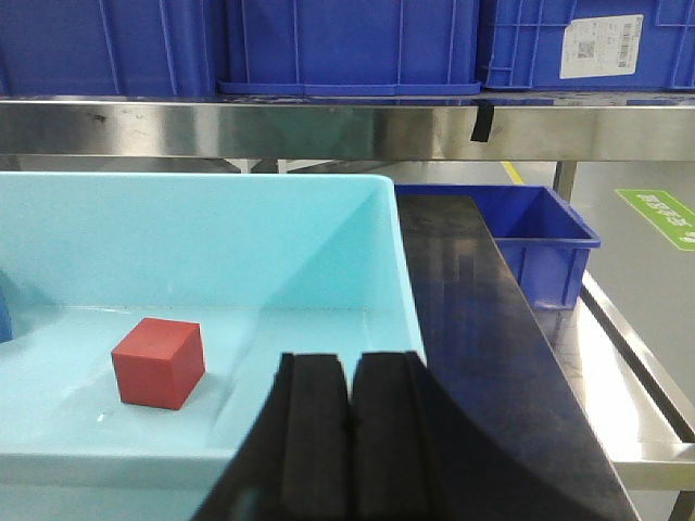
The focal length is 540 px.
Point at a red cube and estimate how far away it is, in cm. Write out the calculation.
Position in the image: (158, 358)
Endpoints: (112, 357), (204, 368)
Size in the image = sqrt((204 - 112)^2 + (368 - 357)^2) = 93 px
Real size: about 5.1 cm
Distance = focal length * real size / size in the image = 540 * 5.1 / 93 = 29.6 cm
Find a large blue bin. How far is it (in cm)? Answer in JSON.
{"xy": [539, 43], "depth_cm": 72.2}
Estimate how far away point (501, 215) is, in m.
1.308
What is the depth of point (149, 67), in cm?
61.8
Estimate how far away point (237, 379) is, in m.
0.310
